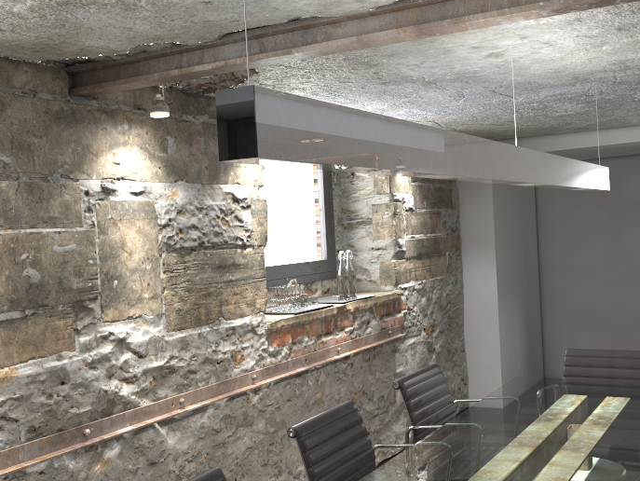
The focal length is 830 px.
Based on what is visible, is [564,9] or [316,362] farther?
[316,362]

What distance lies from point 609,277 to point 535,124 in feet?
8.08

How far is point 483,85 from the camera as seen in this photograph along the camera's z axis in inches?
155

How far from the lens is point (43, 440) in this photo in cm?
279

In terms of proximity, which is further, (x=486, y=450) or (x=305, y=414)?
(x=305, y=414)

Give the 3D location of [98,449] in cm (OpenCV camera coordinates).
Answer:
(-83, 78, 306)

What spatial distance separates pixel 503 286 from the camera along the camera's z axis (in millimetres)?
6816

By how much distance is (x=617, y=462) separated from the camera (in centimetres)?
271

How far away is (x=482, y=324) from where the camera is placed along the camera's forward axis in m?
6.73

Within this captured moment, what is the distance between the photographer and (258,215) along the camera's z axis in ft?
13.4

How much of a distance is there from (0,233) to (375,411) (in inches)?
121

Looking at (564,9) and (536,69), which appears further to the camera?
(536,69)

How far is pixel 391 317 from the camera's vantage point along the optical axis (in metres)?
5.48

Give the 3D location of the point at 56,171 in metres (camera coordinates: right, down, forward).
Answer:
(-0.95, -0.25, 2.93)

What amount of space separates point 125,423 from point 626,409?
2.03m

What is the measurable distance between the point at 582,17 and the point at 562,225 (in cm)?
526

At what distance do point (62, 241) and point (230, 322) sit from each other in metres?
1.11

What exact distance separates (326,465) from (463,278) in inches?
160

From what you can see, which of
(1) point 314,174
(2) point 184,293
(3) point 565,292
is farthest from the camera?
(3) point 565,292

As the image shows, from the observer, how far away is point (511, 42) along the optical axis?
3.01 meters

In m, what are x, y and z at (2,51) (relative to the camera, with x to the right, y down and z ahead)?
(-1.05, -0.62, 2.68)

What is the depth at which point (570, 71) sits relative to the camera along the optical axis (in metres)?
3.69

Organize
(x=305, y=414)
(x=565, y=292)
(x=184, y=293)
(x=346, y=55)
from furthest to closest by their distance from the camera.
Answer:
1. (x=565, y=292)
2. (x=305, y=414)
3. (x=184, y=293)
4. (x=346, y=55)
